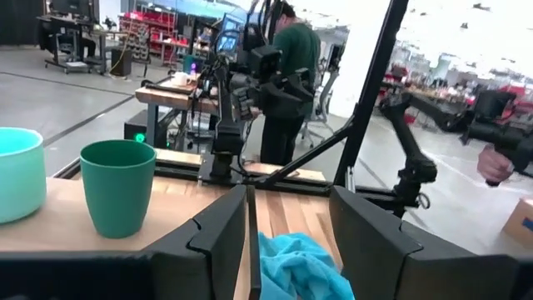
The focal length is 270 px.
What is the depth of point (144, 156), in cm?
33.2
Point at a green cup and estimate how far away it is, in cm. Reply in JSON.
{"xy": [115, 178], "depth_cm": 27.7}
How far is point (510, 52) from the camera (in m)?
4.409
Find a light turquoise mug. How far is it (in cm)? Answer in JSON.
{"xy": [22, 174], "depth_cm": 29.3}
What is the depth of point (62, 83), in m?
4.345
